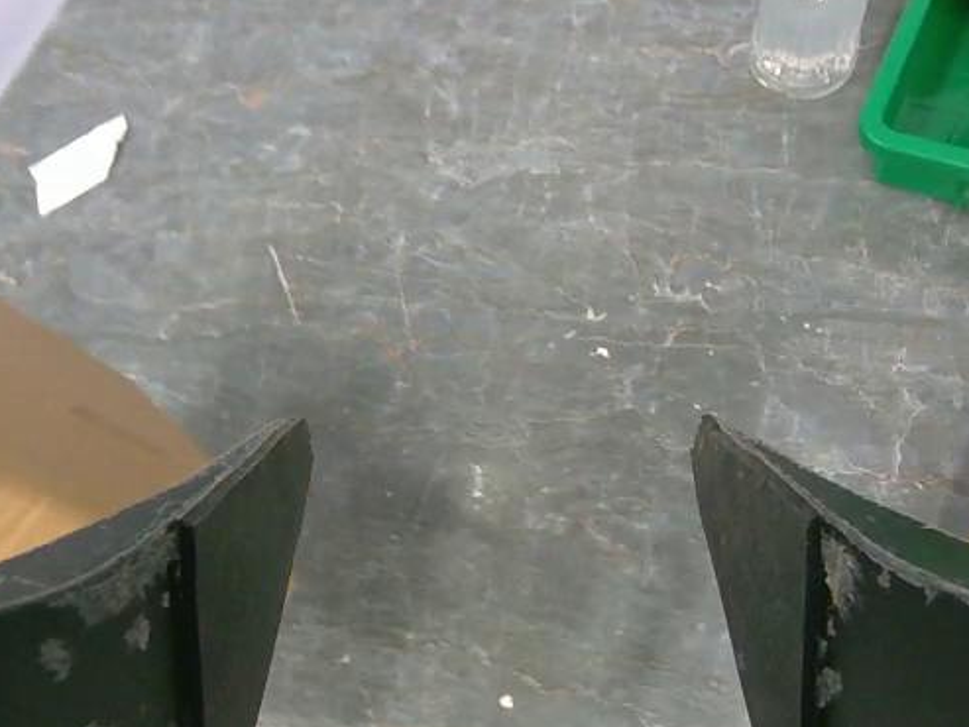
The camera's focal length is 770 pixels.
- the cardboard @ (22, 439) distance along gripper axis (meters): 0.032
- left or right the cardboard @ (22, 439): left
